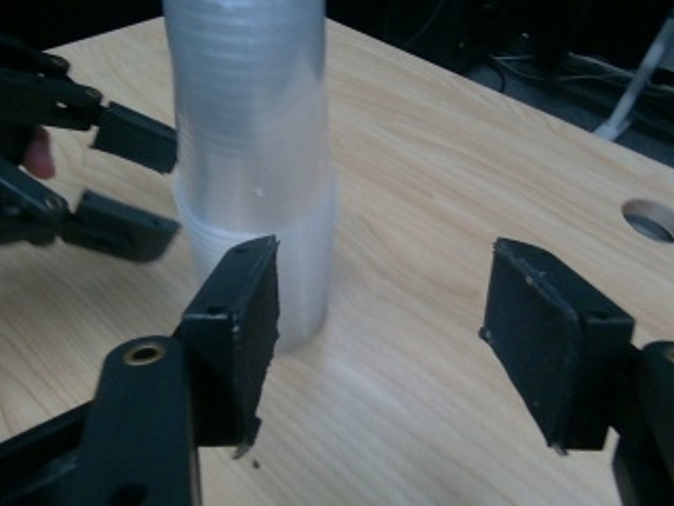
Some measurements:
Please verify whether the lens is less than 300 cm from the point at <590, 72>. Answer yes or no.
yes

Where along the depth axis is the point at <302, 395>, counting from the camera?
roughly 24.0 cm

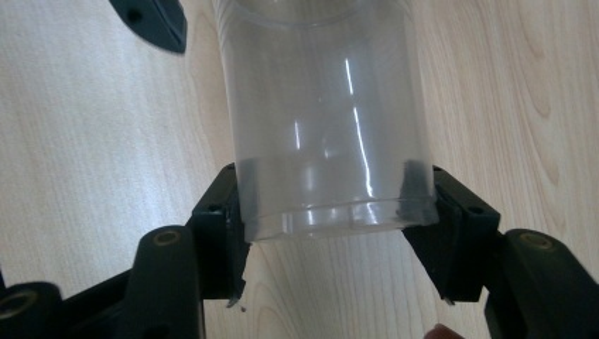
Please verify whether the lens is less than 40 cm from the point at <48, 175>. Answer yes or no.
yes

Where along the depth axis is the point at <368, 195>, counting from the camera?
roughly 7.3 cm

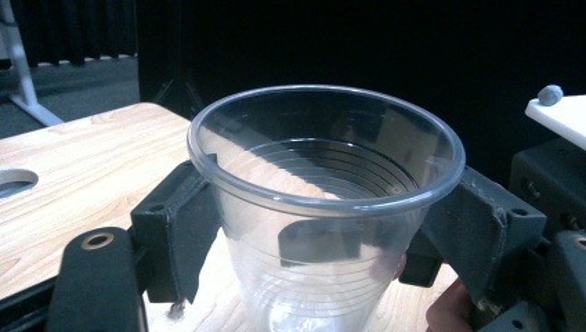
Please verify whether the lens is less than 4 cm from the point at <173, 277>. Answer yes or no.
no

Where along the depth axis is the point at <47, 252>, counting from the camera?
roughly 26.4 cm

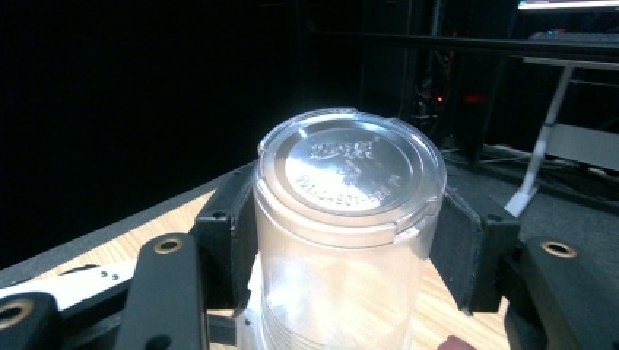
Please verify whether the lens is less than 200 cm from the point at <558, 148>. Answer yes or no.
yes

Where along the depth axis is the point at <116, 172>, counting from the camera?
roughly 107.5 cm

